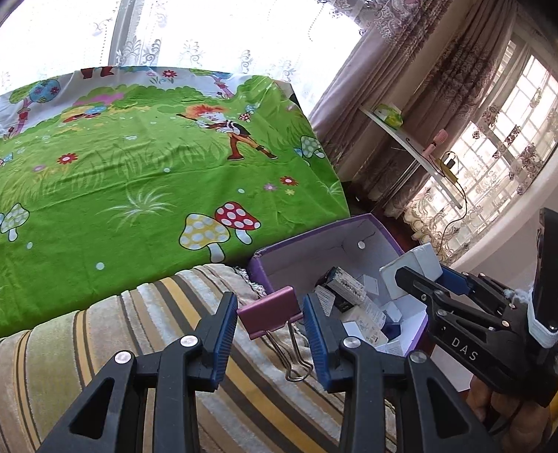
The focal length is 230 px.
Measured from the camera, point (428,214) is 150.8 cm away.
The camera depth at the green cartoon cloth @ (124,174) is 27.2 cm.
The distance from the camera to the maroon binder clip @ (268,312) is 11.3 cm.
From the lens, the striped cushion @ (155,319) is about 13.5 cm away.
